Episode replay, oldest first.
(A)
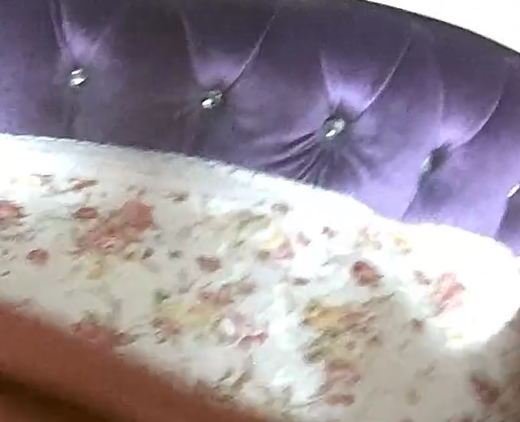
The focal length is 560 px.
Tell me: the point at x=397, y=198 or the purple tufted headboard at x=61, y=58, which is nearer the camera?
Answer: purple tufted headboard at x=61, y=58
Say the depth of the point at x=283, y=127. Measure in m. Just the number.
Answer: 0.425
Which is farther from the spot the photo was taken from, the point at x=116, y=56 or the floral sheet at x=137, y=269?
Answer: point at x=116, y=56
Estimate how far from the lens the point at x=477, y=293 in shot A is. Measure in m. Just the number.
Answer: 0.423
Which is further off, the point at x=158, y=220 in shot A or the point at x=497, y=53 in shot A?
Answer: point at x=497, y=53 in shot A
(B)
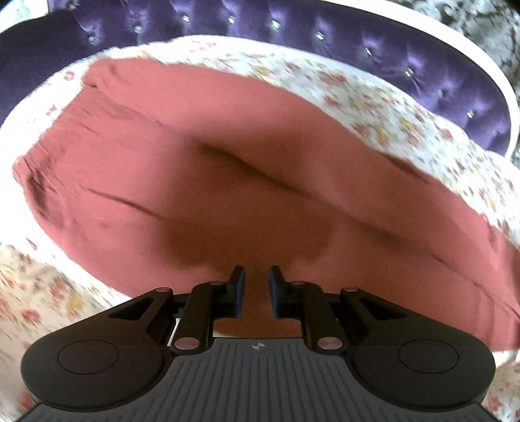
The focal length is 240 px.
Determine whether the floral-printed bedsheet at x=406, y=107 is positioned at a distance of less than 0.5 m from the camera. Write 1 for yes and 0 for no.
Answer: 1
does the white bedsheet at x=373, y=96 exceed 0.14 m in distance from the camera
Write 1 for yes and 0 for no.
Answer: 1
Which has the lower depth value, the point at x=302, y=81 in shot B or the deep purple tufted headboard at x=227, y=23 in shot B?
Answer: point at x=302, y=81 in shot B
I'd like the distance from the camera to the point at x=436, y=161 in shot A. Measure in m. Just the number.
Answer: 0.451
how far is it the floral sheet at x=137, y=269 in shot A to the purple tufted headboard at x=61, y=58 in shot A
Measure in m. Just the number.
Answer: 0.177
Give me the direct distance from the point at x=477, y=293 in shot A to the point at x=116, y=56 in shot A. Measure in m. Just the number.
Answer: 0.325
